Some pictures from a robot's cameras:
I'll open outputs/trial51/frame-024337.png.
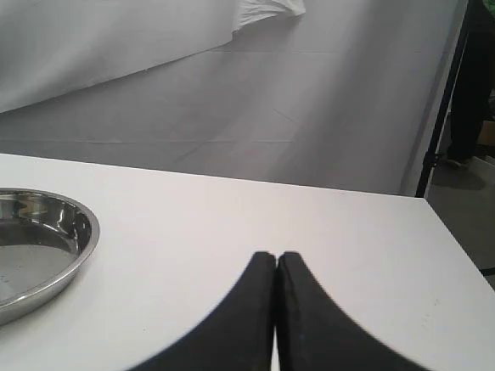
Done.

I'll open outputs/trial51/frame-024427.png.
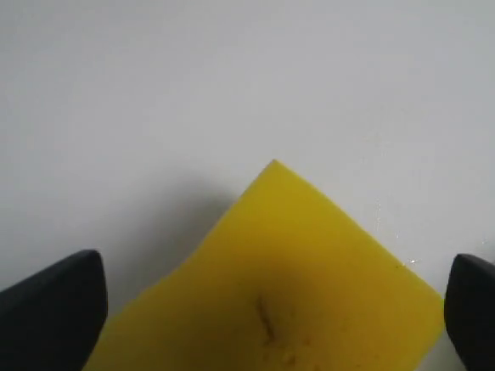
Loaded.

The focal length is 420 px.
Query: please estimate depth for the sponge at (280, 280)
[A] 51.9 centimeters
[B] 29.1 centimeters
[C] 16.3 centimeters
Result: [C]
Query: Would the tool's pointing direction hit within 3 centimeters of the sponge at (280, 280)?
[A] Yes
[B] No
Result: [A]
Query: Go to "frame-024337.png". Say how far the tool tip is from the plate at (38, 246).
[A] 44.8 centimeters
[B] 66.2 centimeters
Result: [A]
